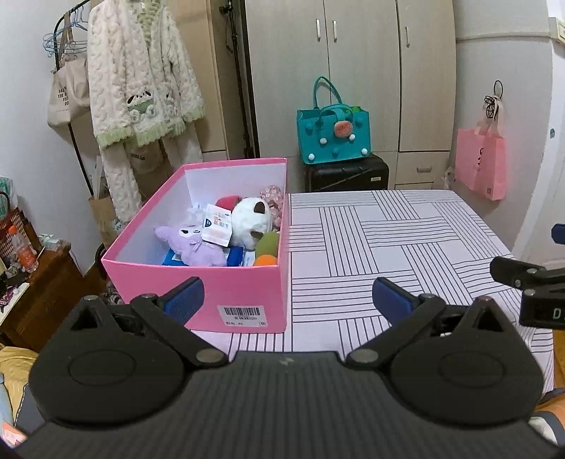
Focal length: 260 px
Seen from the camera, the teal bag at [334, 136] lies further off than the pink box at [244, 284] by about 77 cm.
From the camera's viewpoint, the closer of the purple plush at [192, 245] and the pink bag at [482, 164] is the purple plush.
Seen from the camera, the fluffy robe at [141, 88] lies at a depth of 76 cm.
Between the point at [240, 288] and the point at [374, 267], the distance is 22 cm.
The white plush at [253, 221] lies at roughly 39 cm from the camera.
In this photo, of the striped table at [388, 240] and the black suitcase at [348, 173], the one closer to the camera is the striped table.
